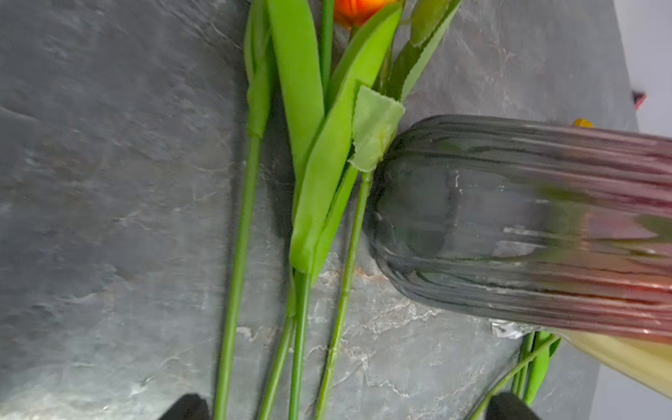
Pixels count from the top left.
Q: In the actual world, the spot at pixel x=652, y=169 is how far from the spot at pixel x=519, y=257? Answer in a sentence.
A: The distance from the spot at pixel x=652, y=169 to the spot at pixel x=519, y=257 is 5.4 cm.
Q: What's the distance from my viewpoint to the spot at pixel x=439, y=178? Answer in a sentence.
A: The range from the camera to the spot at pixel x=439, y=178 is 17.5 cm.
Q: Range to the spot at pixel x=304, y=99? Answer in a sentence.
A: The camera depth at the spot at pixel x=304, y=99 is 14.0 cm.
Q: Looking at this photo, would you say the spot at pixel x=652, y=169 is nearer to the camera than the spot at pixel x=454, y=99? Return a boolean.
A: true
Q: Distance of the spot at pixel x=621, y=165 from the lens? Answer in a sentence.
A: The z-distance from the camera to the spot at pixel x=621, y=165 is 13.4 cm.
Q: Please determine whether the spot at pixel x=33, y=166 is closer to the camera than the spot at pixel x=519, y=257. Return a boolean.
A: true
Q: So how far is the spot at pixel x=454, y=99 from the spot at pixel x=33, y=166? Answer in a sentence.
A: The spot at pixel x=33, y=166 lies at a distance from the spot at pixel x=454, y=99 of about 23.2 cm.
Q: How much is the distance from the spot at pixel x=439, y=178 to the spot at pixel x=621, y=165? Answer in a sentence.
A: A straight line from the spot at pixel x=439, y=178 to the spot at pixel x=621, y=165 would be 7.0 cm long.
